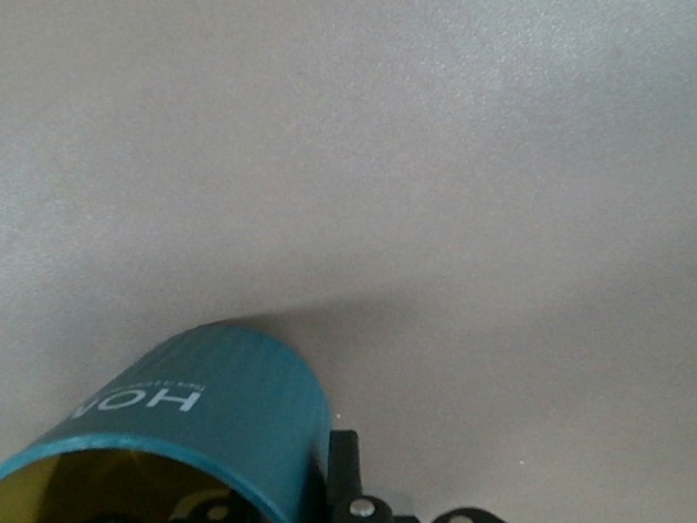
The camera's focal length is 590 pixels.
camera to the point at (212, 410) distance pls
Use a full sentence. Answer: From the viewpoint of this photo, the point at (212, 410) is 128mm away.
At what distance from the camera does the point at (194, 491) appear? Use a full sentence. Answer: The z-distance from the camera to the point at (194, 491) is 200mm.
Give the depth of the point at (539, 229) relative to the camera. Use a full sentence. Answer: Along the camera's viewing axis, the point at (539, 229) is 195mm out.
Depth to the point at (597, 198), please. Use a full sentence. Answer: Seen from the camera, the point at (597, 198) lies at a depth of 194mm.
Estimate how far the point at (113, 485) lies from the point at (539, 229) in the physical scene. Tell me briefly. Answer: Straight-line distance, the point at (539, 229) to the point at (113, 485): 157mm.
How far are the point at (194, 491) and the point at (615, 291) from each other? Use a full sentence. Answer: The point at (615, 291) lies at a distance from the point at (194, 491) of about 157mm.
i need the depth for the point at (615, 291)
Use a full sentence. Answer: The range from the camera to the point at (615, 291) is 198mm.
